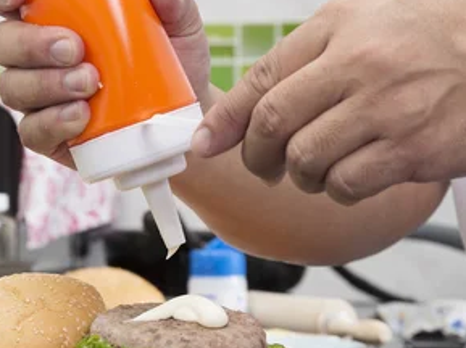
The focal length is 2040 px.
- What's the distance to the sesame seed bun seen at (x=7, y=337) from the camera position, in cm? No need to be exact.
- Approximately 113 cm.
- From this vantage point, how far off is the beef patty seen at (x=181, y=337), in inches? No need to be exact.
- Approximately 43 in.
